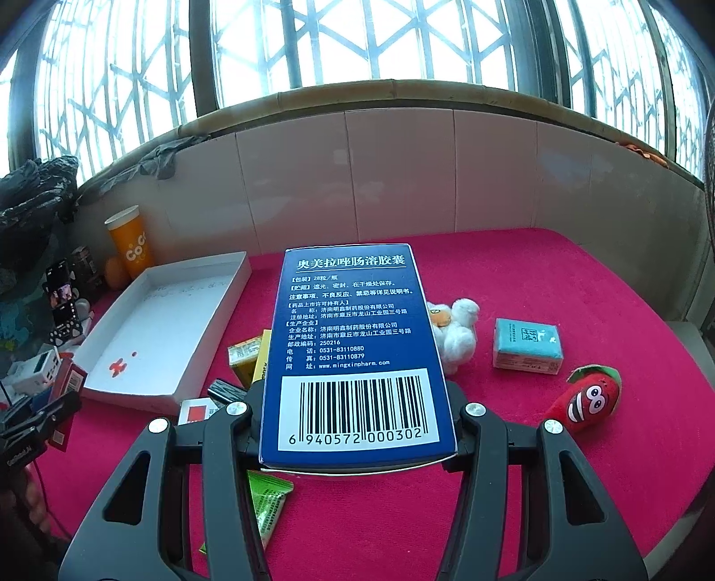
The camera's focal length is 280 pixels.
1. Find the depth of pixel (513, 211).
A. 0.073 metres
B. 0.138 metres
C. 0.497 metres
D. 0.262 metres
C.
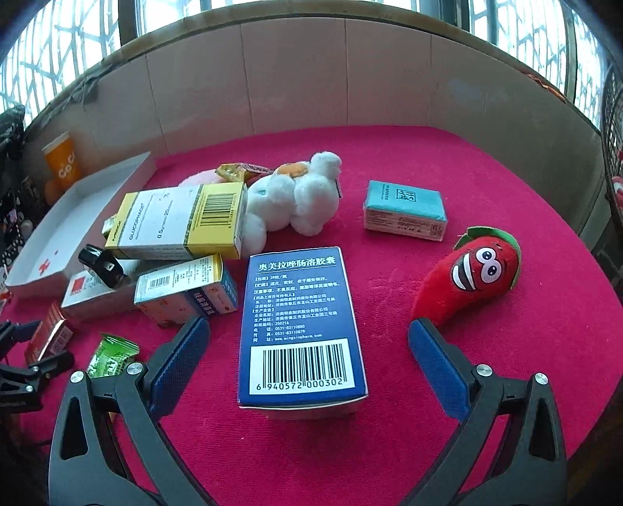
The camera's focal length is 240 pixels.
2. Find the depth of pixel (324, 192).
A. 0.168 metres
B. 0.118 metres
A.
